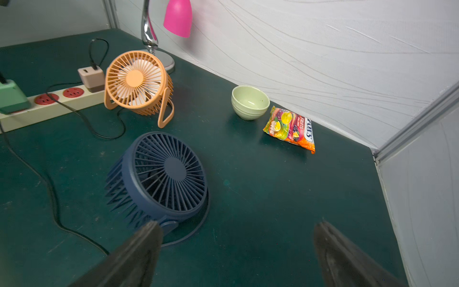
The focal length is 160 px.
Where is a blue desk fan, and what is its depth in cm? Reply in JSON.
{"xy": [156, 182], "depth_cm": 20.6}
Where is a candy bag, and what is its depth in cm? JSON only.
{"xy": [289, 127], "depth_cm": 46.6}
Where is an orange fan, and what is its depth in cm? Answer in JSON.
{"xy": [139, 87], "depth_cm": 36.3}
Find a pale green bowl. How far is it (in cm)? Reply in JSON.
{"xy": [252, 111], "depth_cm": 45.1}
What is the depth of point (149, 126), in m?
0.41
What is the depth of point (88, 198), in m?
0.27
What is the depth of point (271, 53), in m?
0.55
